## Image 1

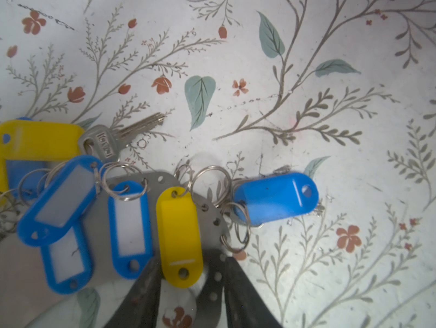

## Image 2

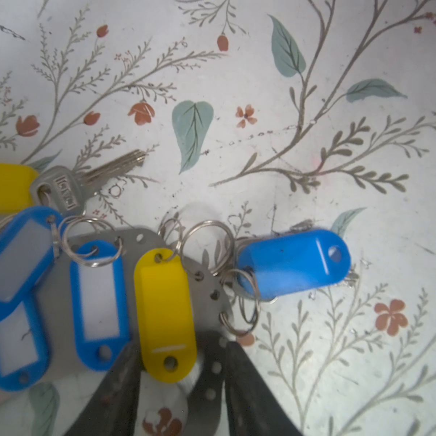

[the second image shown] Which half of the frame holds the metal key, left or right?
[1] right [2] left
[2]
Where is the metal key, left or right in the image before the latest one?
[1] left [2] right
[1]
